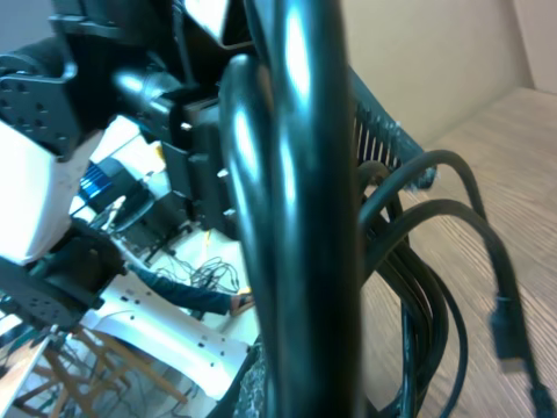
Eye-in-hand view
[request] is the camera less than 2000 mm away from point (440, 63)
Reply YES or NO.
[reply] YES.
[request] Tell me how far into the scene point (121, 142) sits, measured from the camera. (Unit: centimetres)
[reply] 373.3 cm.
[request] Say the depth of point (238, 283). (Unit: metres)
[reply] 2.753 m.
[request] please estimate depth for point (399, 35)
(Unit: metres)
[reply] 0.866 m.
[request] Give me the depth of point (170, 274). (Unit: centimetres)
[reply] 354.3 cm.
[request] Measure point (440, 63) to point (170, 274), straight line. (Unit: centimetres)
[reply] 313.4 cm.
